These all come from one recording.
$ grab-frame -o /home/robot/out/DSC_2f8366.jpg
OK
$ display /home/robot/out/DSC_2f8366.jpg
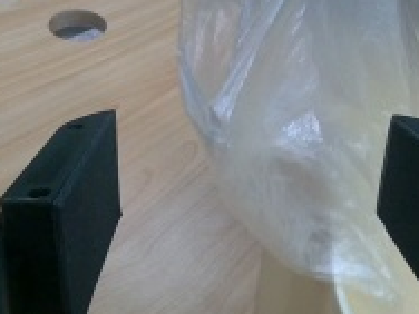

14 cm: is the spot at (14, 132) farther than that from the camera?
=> Yes.
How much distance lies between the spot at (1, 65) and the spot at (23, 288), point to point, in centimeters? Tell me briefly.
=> 33.7 cm
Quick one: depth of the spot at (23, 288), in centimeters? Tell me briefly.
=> About 7.5 cm from the camera.
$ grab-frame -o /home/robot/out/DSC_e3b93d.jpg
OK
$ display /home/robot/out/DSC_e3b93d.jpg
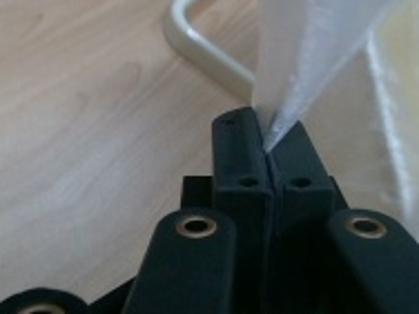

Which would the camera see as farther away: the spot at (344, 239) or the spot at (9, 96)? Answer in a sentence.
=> The spot at (9, 96) is farther.
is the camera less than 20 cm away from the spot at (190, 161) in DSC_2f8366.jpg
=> No.
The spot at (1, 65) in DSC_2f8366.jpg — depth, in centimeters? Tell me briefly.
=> Close to 37.1 cm.
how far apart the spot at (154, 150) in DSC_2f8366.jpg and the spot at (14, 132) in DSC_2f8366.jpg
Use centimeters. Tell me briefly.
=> Just about 9.6 cm.
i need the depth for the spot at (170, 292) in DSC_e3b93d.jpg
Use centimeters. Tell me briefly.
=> Close to 6.1 cm.
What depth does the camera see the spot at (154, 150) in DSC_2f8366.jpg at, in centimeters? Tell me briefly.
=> 33.5 cm.
